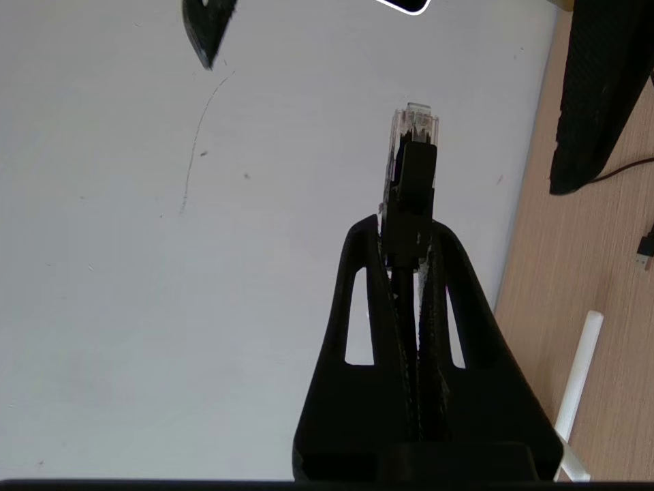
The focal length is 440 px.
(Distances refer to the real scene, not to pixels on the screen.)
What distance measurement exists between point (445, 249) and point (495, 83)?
53.9 cm

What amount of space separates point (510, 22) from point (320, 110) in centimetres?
30.3

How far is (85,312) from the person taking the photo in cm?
43.6

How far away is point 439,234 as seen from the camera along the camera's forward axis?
0.367 ft

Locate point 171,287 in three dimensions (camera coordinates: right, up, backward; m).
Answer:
(-0.154, -0.042, -0.456)

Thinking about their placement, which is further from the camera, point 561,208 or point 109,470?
point 561,208

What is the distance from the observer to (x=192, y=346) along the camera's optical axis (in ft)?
1.497

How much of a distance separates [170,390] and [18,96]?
0.311 metres

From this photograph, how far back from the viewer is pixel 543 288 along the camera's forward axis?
1.566 ft

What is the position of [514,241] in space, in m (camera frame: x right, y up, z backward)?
(0.241, 0.005, -0.551)

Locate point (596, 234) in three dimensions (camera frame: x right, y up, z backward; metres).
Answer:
(0.274, 0.012, -0.428)

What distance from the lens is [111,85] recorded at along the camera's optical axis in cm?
45.5

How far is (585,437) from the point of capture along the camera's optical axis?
0.377 meters

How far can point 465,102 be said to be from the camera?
553 millimetres

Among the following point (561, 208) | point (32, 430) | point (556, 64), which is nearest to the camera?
point (32, 430)

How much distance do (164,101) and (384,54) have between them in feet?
0.841

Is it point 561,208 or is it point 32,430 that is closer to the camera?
point 32,430

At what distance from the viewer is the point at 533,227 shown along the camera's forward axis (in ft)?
1.720

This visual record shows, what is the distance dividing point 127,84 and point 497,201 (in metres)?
0.443

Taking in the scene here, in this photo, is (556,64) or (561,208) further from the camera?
(556,64)

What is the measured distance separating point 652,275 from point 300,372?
0.351 meters

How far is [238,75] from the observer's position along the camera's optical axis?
486 mm

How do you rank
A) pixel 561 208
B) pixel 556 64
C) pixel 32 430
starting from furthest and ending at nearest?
pixel 556 64 → pixel 561 208 → pixel 32 430
